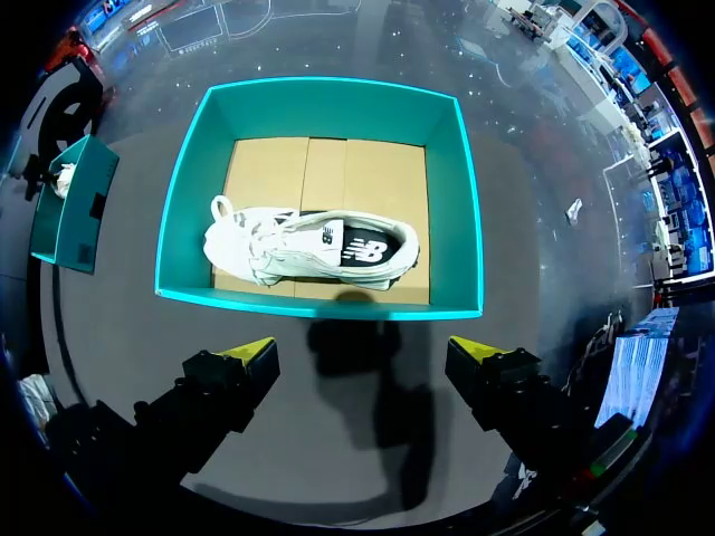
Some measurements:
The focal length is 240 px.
- Please determine whether the spot at (440,98) is closer to the camera than the spot at (396,134).
= Yes.
- I need to know which is nearer the camera, the spot at (536,145) or the spot at (257,99).
= spot at (257,99)
- How far does the spot at (360,187) lie from the point of view of this shot in mm? Just the number.
= 375
- Where along the depth axis is the spot at (350,380), counting from the camera in mm? Just the number.
= 334
- I'd like the distance from the camera to the spot at (497,194). (Unit: mm) Just the number.
= 415
